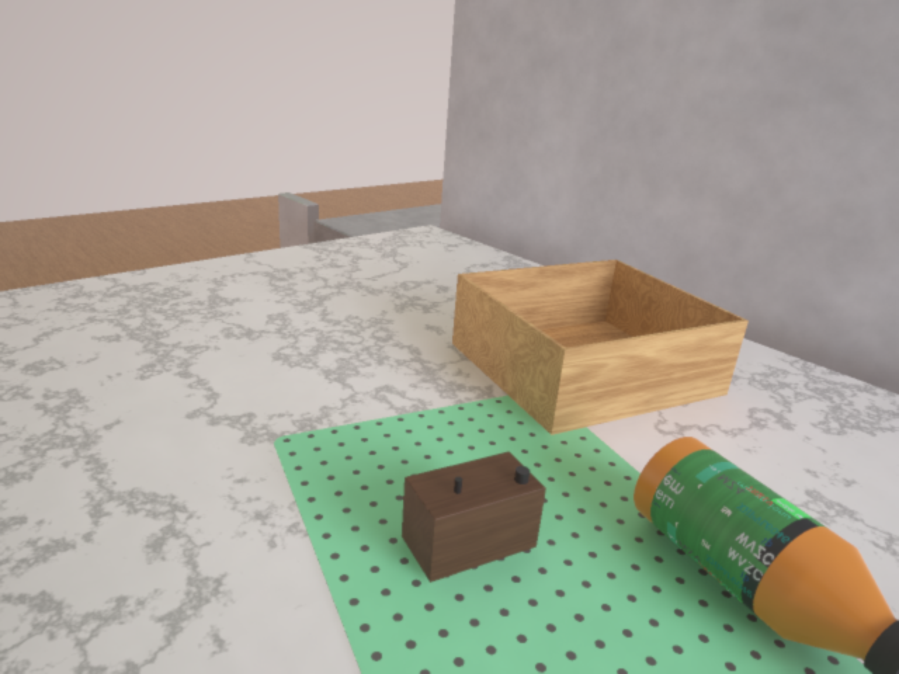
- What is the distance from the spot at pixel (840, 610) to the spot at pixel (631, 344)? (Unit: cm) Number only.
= 24.3
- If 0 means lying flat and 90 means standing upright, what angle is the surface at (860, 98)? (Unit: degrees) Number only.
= 90
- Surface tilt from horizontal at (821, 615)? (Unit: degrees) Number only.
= 75
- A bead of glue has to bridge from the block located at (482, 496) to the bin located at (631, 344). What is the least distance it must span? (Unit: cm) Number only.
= 10.3
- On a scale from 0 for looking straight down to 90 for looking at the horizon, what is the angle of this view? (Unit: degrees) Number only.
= 66
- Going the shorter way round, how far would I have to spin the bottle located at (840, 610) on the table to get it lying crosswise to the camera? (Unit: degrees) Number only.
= 62
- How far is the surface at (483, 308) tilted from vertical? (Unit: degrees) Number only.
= 0
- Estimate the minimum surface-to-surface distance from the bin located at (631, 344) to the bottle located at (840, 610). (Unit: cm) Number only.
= 10.7
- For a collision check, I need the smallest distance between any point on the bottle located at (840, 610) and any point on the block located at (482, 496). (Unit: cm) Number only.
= 6.6
